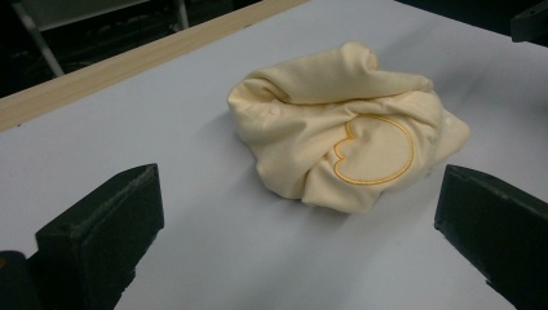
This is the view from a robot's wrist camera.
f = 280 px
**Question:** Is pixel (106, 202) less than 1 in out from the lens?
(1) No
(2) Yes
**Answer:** (1) No

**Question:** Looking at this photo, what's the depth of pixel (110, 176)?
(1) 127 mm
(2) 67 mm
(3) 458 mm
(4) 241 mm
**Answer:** (4) 241 mm

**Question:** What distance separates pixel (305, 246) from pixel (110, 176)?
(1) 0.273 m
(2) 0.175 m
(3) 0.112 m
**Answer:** (2) 0.175 m

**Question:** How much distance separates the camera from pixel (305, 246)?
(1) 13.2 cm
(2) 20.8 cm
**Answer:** (2) 20.8 cm

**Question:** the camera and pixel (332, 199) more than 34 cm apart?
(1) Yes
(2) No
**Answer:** (2) No

